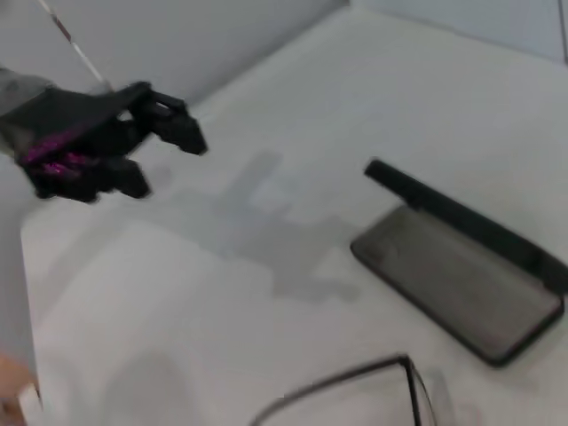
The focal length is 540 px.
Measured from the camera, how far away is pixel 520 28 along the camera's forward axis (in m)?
0.554

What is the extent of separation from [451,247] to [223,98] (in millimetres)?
427

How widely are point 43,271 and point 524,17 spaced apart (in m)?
0.581

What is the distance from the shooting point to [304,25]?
846 millimetres

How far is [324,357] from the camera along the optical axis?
39.1cm

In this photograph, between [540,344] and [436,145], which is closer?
[540,344]

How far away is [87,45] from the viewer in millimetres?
737

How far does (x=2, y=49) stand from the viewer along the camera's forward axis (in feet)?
2.284

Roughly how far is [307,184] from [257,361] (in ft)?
0.631

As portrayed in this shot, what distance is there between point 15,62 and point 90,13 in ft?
0.384

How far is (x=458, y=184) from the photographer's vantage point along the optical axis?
1.508 feet

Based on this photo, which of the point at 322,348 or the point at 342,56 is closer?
the point at 322,348

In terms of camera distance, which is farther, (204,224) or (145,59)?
(145,59)

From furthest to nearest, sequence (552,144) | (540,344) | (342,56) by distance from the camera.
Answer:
1. (342,56)
2. (552,144)
3. (540,344)

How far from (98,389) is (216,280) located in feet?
0.433

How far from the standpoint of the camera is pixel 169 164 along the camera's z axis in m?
0.674

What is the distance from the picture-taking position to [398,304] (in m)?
0.397

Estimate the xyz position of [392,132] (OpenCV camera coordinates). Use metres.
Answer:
(0.103, -0.082, 0.538)

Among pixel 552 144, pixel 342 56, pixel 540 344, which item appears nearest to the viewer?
pixel 540 344

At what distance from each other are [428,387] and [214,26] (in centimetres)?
62.6

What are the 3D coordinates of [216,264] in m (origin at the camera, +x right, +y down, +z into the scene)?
(-0.068, 0.047, 0.501)

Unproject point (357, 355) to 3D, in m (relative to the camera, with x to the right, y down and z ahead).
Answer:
(0.048, 0.100, 0.382)

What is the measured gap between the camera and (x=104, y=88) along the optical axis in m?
0.772
